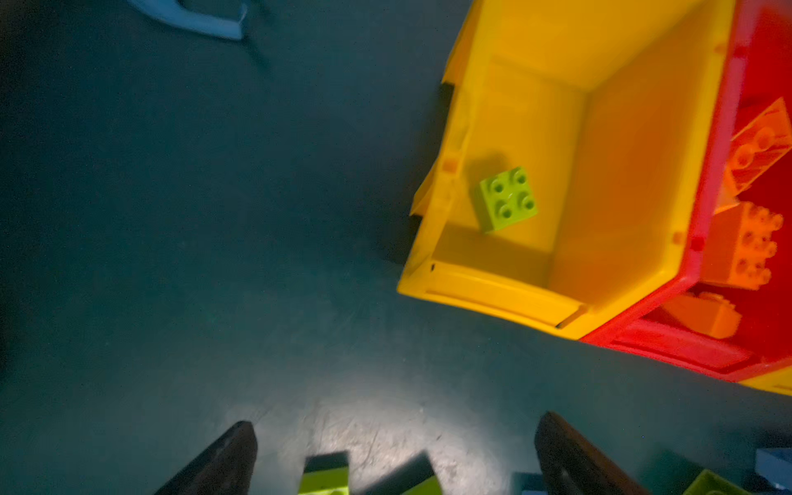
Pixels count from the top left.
Operator: If someone blew on the red container at column 642, row 332 from the side facing the middle of the photo, which way would it drift in the image, right or left?
Robot: right
Operator: Taking x to grow rightward, would the offset dx = x_object - x_centre for the red container at column 642, row 332 be negative or positive?
Robot: positive
